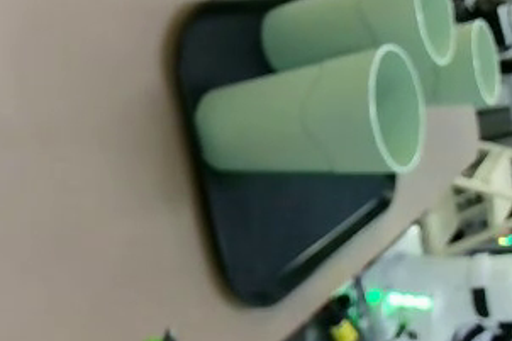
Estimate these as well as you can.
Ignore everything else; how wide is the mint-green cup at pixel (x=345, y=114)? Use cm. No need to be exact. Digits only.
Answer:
7
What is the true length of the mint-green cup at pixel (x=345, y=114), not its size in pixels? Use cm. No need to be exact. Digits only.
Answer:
17
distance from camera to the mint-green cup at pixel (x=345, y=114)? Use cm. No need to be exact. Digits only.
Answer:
39
